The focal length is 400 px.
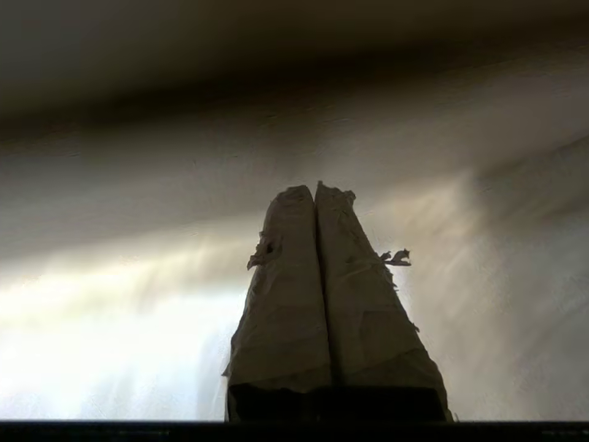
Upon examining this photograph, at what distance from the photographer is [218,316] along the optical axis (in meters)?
0.500

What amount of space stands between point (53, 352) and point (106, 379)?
0.073 metres

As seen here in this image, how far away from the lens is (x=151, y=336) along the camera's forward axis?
0.486 m

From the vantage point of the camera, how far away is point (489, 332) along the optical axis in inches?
14.05

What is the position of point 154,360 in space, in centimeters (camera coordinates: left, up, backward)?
(17.3, -17.3, -48.3)

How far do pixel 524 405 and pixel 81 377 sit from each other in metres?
0.472

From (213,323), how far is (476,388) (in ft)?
0.995

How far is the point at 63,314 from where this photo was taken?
0.476 m

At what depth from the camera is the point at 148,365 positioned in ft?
1.577

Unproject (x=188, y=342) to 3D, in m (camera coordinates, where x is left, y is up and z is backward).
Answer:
(0.133, -0.152, -0.491)

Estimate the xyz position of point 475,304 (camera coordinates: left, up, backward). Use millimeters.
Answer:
(-166, -77, -368)

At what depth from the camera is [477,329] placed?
37.0cm

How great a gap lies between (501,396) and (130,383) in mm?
406

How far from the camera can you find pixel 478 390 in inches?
15.40

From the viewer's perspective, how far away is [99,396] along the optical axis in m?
0.469

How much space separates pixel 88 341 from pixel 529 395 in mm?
469

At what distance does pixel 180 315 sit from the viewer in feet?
1.619

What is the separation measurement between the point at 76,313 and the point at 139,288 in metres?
0.081
